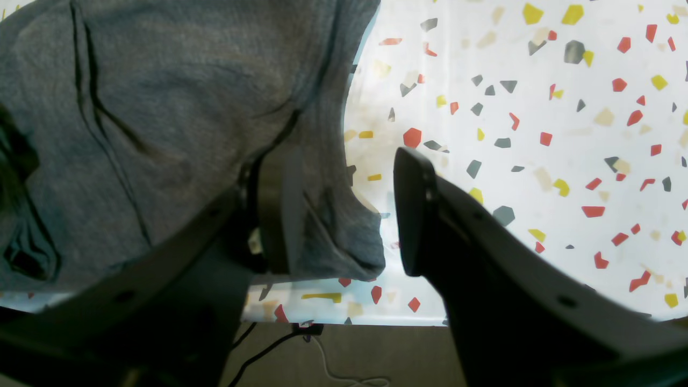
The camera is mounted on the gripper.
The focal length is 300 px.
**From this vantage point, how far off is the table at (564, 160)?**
The camera is 0.195 m from the table at (564, 160).

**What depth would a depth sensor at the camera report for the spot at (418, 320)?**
About 0.207 m.

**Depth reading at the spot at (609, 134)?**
Its depth is about 0.191 m.

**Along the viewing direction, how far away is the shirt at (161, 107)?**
Somewhere near 0.172 m.

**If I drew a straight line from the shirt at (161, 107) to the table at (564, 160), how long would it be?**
Estimated: 0.256 m.

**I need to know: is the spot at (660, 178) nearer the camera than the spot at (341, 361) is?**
yes

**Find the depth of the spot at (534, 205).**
0.200 m or so.

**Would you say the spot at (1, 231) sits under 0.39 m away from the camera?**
yes

